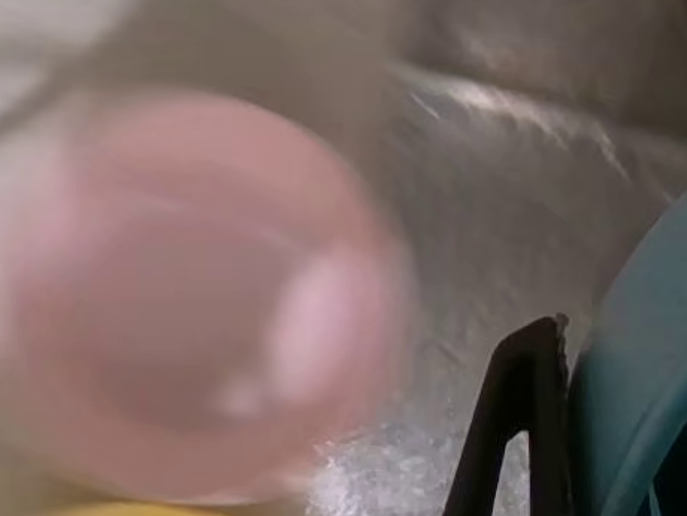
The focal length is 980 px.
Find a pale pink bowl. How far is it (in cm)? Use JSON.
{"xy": [203, 256], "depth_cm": 35.8}
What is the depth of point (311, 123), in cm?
35.5
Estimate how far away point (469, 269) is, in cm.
38.4
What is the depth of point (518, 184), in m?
0.391
